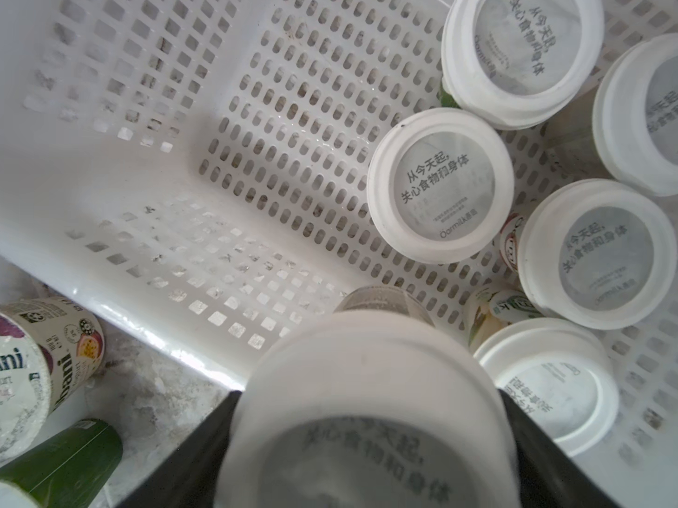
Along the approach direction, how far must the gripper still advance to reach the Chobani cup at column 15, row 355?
7.0 centimeters forward.
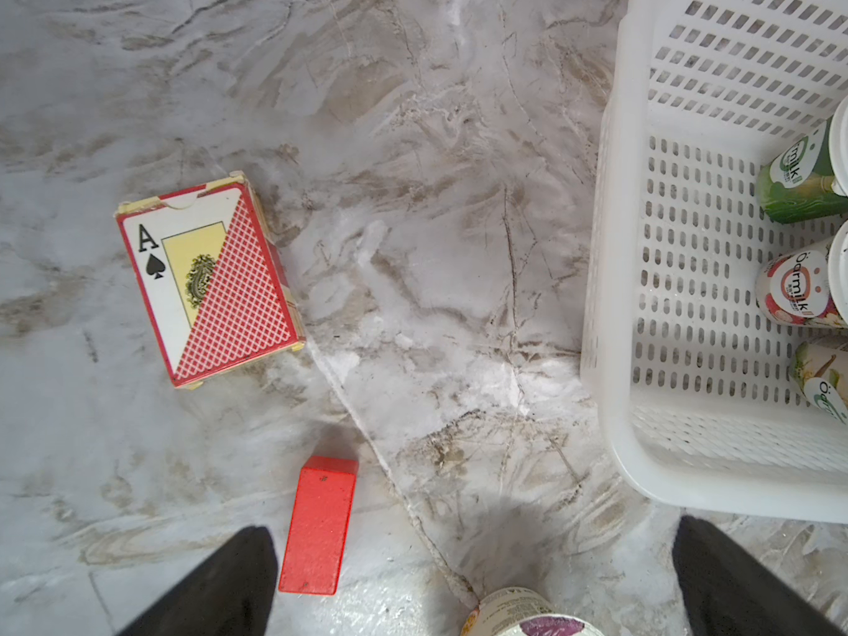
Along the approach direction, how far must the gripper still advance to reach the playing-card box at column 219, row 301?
13.6 centimeters forward.
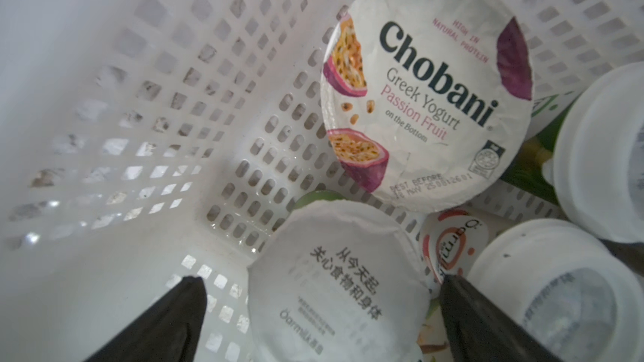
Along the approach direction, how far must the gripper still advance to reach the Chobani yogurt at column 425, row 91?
5.4 centimeters forward.
